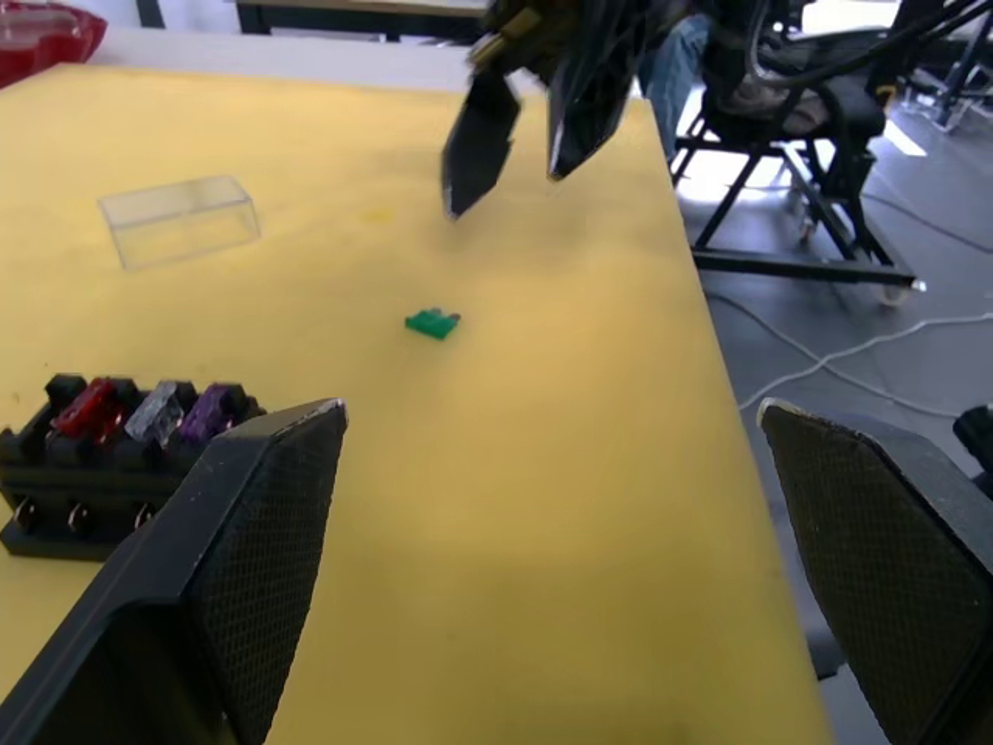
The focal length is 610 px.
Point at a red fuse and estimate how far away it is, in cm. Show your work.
Pixel: (95, 415)
Edges: (73, 437), (115, 393)
Span in pixels = sqrt((115 - 73)**2 + (437 - 393)**2) = 61 px
Physical span ~ 1.6 cm
Depth = focal length * physical span / span in pixels = 610 * 1.6 / 61 = 16.0 cm
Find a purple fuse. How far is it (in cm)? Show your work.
Pixel: (208, 418)
Edges: (193, 443), (229, 390)
Span in pixels = sqrt((229 - 193)**2 + (443 - 390)**2) = 64 px
Physical span ~ 1.8 cm
Depth = focal length * physical span / span in pixels = 610 * 1.8 / 64 = 17.2 cm
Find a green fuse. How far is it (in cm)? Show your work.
Pixel: (432, 322)
Edges: (412, 316), (453, 328)
Span in pixels = sqrt((453 - 412)**2 + (328 - 316)**2) = 43 px
Physical span ~ 1.8 cm
Depth = focal length * physical span / span in pixels = 610 * 1.8 / 43 = 25.5 cm
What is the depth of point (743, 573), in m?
0.171
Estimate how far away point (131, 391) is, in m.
0.180
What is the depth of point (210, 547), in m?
0.061
